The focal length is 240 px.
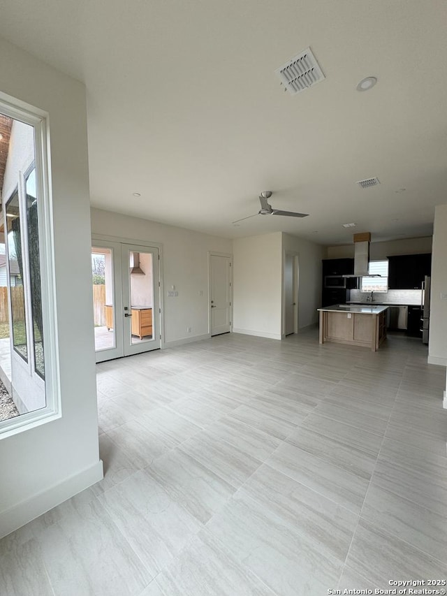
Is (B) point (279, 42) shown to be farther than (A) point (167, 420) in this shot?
No

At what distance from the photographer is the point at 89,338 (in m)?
1.69

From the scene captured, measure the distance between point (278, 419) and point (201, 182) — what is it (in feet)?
9.97

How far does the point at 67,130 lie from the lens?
1548 mm

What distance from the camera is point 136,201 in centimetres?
396

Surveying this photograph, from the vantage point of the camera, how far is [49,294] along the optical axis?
1.55 metres

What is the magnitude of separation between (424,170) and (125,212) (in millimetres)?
4529

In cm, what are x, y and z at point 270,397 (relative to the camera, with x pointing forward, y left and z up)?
(310, -61, -127)

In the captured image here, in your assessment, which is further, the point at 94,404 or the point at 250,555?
the point at 94,404

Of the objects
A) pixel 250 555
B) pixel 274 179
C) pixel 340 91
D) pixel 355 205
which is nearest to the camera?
pixel 250 555

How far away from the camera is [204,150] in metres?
2.44

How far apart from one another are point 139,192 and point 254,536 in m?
3.93

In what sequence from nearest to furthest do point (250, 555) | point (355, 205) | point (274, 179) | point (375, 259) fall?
point (250, 555) → point (274, 179) → point (355, 205) → point (375, 259)

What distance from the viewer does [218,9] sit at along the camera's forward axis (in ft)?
3.87

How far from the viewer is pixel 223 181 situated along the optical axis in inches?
126

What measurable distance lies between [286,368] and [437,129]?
11.3 ft

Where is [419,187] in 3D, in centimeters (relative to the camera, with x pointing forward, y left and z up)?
(338, -275, 155)

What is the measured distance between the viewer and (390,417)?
261cm

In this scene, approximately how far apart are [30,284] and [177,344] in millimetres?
4213

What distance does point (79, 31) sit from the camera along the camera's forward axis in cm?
130

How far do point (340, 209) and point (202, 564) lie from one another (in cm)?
485

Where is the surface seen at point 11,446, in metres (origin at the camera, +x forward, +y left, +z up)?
(1.39, 1.22, -0.86)

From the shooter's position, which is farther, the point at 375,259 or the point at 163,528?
the point at 375,259
